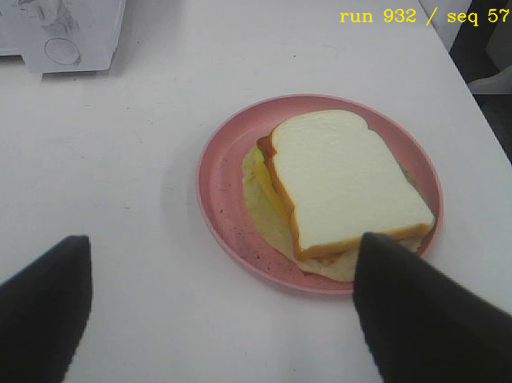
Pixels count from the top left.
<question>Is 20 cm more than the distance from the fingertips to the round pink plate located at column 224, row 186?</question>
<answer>No.</answer>
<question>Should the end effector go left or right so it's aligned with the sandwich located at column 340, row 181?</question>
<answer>right</answer>
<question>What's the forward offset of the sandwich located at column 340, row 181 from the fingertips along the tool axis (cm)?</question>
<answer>23 cm.</answer>
